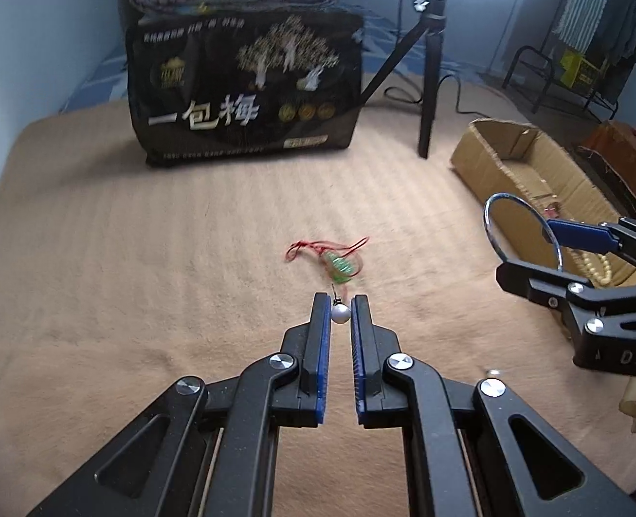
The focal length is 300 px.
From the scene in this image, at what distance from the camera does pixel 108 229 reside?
0.227m

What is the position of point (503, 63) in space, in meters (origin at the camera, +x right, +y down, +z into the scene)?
(1.364, -1.414, 1.548)

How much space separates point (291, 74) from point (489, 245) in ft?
0.849

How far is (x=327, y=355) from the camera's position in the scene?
91mm

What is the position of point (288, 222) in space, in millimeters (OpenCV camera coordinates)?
(-26, -30, 255)

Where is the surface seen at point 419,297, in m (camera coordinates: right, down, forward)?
(0.080, 0.032, 0.227)

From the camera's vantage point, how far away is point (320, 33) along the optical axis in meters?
0.224

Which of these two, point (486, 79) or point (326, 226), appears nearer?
point (326, 226)

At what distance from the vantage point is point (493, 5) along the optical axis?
1.141 meters

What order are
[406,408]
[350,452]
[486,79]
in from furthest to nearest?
1. [486,79]
2. [350,452]
3. [406,408]

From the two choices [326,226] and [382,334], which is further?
[326,226]

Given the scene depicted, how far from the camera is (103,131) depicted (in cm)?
30.2

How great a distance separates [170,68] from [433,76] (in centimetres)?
28.9

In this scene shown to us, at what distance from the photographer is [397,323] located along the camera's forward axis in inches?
8.39

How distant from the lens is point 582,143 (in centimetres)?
112.5

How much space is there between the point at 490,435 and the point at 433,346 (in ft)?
0.527

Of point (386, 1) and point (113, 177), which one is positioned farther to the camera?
point (386, 1)

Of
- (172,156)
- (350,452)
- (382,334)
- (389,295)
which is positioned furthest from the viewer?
(172,156)

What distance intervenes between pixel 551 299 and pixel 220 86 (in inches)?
11.87

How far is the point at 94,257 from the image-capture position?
21.0cm

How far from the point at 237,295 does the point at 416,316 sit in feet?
0.441

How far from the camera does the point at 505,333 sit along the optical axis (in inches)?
8.36

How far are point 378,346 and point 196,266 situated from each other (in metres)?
0.173
